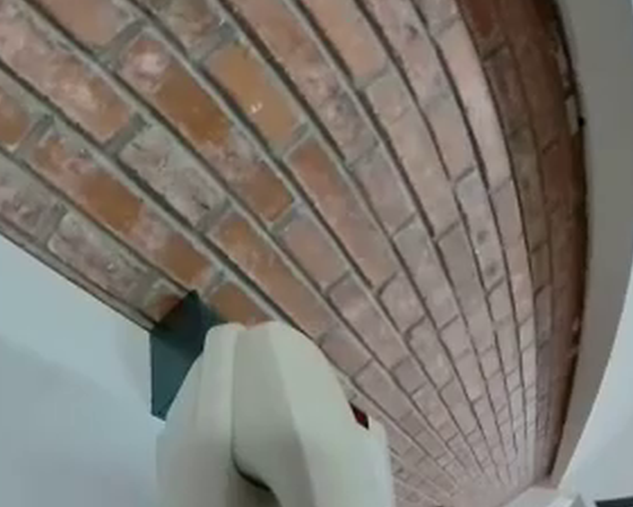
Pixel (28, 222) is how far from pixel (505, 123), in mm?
about 606 mm

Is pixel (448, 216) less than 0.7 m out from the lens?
yep

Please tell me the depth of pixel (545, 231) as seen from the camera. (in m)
about 0.620 m

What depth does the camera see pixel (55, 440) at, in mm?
about 174 mm

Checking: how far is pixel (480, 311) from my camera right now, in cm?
about 64.7 cm

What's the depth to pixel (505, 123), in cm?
about 48.4 cm

